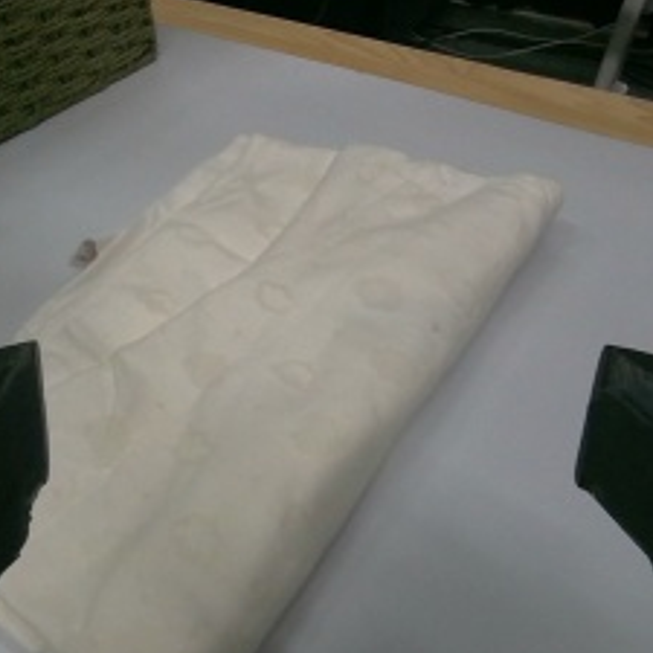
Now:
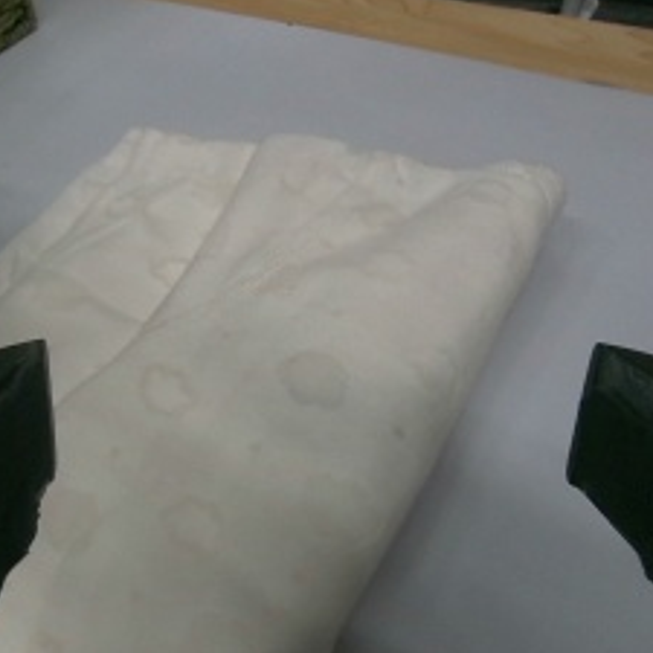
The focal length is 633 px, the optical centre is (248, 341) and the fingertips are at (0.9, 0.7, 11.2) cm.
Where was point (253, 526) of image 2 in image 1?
[336, 374]
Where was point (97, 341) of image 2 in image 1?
[219, 268]
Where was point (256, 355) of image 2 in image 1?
[338, 278]
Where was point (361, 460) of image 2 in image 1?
[410, 340]
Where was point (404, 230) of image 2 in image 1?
[445, 211]
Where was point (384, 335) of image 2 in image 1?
[428, 269]
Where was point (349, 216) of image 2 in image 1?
[405, 200]
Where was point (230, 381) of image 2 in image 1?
[320, 293]
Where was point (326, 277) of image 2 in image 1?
[388, 234]
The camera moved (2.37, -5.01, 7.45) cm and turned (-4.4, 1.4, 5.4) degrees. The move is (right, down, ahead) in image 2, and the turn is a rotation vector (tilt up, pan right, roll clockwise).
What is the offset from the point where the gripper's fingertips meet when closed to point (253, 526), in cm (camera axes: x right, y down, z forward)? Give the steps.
Same point in image 1: (336, 374)
Lens distortion: small
Corrected for the turn = (336, 374) rotated by (4.4, -1.4, -5.4) degrees = (321, 318)
Parallax in y = 318 - 526 = -208 px
Pixels from centre = 318 - 341 = -23 px
Depth = (focal length * move down - pixels from centre * move ahead) / parallax = (633 * (-5.01) - (-23) * 7.45) / (-208) = (-3171.33 - (-171.35)) / (-208) = -2999.98 / (-208) = 14.4 cm
Right of the camera = (x - centre x) * depth / focal length = (253 - 248) * 14.4 / 633 = 0.1 cm
Down from the camera = (y - centre y) * depth / focal length = (526 - 341) * 14.4 / 633 = 4.2 cm
From the fingertips = (right, down, depth) - fingertips = (0.1, 4.2, 14.4) - (0.9, 0.7, 11.2) = (-0.8, 3.5, 3.2) cm
Between the fingers? no
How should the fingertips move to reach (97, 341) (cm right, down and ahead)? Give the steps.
Same point in image 1: (219, 268)
Lens distortion: small
Corrected for the turn = (219, 268) rotated by (4.4, -1.4, -5.4) degrees = (194, 222)
Parallax in y = 222 - 341 = -119 px
Pixels from centre = 222 - 341 = -119 px
Depth = (focal length * move down - pixels from centre * move ahead) / parallax = (633 * (-5.01) - (-119) * 7.45) / (-119) = (-3171.33 - (-886.55)) / (-119) = -2284.78 / (-119) = 19.2 cm
Right of the camera = (x - centre x) * depth / focal length = (97 - 248) * 19.2 / 633 = -4.6 cm
Down from the camera = (y - centre y) * depth / focal length = (341 - 341) * 19.2 / 633 = 0.0 cm
From the fingertips = (right, down, depth) - fingertips = (-4.6, 0.0, 19.2) - (0.9, 0.7, 11.2) = (-5.5, -0.7, 8.0) cm
Between the fingers? no
